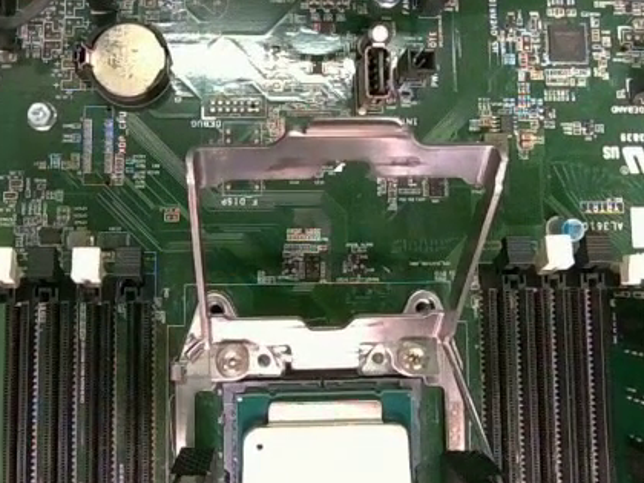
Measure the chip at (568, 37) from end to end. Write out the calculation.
Physical size: about 1.1 cm
Edge pixels: (568, 23), (568, 62)
Size in pixels = 62 - 23 = 39 px
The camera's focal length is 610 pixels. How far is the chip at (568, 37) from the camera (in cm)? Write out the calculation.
Distance from the camera = focal length * physical size / size in pixels = 610 * 1.1 / 39 = 17.2 cm
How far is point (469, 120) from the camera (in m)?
0.169
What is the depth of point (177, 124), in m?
0.165
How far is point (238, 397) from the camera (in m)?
0.152
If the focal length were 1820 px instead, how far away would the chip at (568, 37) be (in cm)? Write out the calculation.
Distance from the camera = focal length * physical size / size in pixels = 1820 * 1.1 / 39 = 51.3 cm
